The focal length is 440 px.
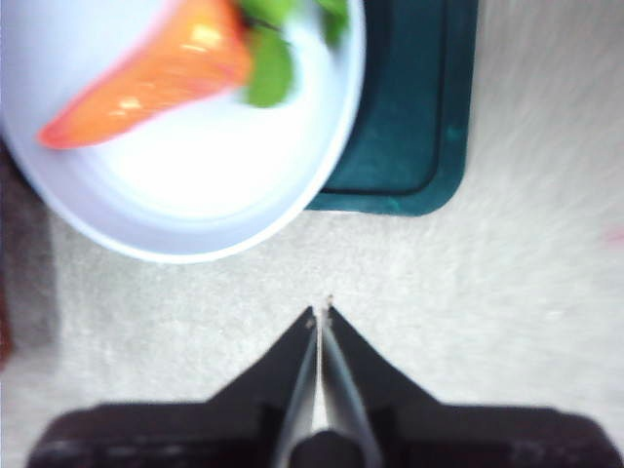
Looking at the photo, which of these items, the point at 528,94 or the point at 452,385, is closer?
the point at 528,94

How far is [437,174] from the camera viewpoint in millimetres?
202

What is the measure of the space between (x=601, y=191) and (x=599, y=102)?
0.037m

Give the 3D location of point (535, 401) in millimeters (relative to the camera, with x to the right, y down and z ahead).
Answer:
(109, 85, 224)

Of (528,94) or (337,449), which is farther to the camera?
(528,94)

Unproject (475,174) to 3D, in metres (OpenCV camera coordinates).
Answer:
(0.071, -0.027, 0.201)

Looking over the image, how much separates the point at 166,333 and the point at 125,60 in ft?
0.527

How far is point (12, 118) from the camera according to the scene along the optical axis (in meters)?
0.224

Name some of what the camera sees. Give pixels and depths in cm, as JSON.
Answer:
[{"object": "carrot", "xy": [147, 79], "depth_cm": 19.0}, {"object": "plate", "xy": [194, 205], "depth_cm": 23.4}]

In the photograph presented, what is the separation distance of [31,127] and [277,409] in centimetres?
22.8

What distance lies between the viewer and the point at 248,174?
22.1 centimetres

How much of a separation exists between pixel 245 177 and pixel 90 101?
0.257ft

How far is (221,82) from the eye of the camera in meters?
0.187

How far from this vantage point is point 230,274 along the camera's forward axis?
0.825 feet

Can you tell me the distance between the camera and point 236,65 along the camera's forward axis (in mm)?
179

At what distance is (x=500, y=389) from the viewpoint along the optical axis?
0.747ft

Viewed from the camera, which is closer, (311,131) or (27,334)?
(311,131)

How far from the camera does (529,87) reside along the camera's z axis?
0.186m
